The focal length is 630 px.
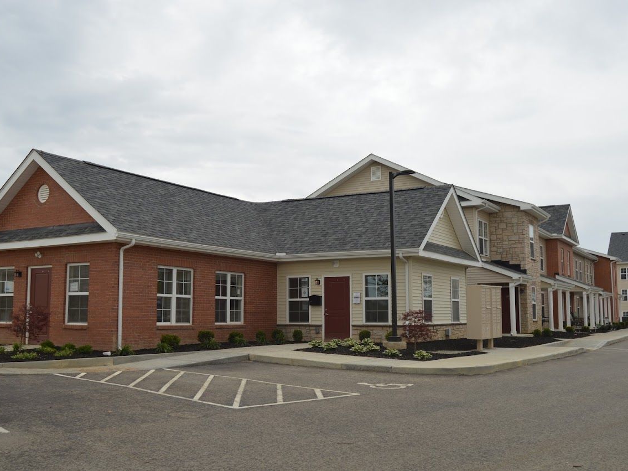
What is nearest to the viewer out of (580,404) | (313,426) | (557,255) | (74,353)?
(313,426)

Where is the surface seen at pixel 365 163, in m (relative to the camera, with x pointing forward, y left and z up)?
(32.40, -2.65, 3.70)

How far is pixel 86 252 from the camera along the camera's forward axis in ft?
59.2

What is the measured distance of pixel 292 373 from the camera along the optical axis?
48.7ft

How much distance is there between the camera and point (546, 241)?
132 ft

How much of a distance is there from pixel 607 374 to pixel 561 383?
266 cm

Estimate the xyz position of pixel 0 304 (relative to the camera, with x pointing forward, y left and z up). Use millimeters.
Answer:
(20535, 10331, -2264)

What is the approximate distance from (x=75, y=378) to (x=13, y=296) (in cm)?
834

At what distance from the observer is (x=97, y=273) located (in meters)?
17.7

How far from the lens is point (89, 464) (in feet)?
22.0

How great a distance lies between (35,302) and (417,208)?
13691 millimetres

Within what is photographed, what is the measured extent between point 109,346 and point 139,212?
4.33 metres

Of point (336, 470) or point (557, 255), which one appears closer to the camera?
point (336, 470)

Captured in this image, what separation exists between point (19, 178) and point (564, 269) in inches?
1369

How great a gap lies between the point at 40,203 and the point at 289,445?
15188 mm

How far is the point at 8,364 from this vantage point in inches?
583

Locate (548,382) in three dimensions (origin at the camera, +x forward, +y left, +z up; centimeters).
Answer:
(1385, -512, -322)

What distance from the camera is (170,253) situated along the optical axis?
1913 cm

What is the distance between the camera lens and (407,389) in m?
12.6

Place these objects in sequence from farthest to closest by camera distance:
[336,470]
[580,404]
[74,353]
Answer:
[74,353] > [580,404] > [336,470]

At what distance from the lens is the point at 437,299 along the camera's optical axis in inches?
942

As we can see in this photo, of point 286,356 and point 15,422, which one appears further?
point 286,356

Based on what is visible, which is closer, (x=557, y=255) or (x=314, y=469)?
(x=314, y=469)
